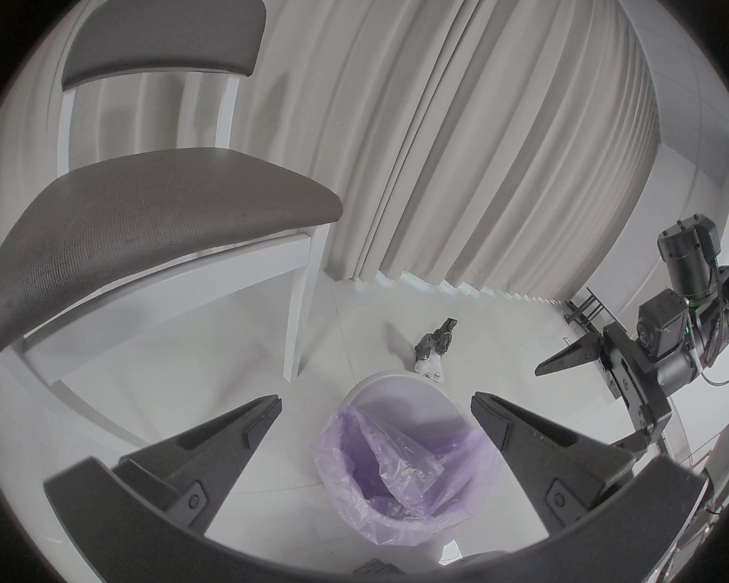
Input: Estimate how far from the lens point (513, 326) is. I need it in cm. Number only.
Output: 110.3
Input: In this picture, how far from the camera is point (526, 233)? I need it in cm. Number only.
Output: 102.2
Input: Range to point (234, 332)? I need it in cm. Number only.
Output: 52.0
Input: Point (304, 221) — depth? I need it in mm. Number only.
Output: 192
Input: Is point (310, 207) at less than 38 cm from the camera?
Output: yes
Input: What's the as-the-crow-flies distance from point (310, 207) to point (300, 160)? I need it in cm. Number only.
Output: 52.9
